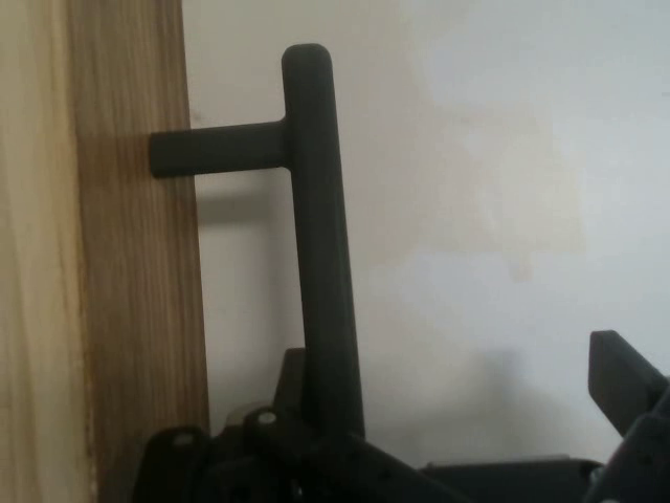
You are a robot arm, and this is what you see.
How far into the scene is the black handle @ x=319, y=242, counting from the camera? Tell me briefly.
About 0.163m from the camera.
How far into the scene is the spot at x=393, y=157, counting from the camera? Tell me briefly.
About 0.254m from the camera.
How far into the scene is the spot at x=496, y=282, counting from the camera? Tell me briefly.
About 0.249m from the camera.
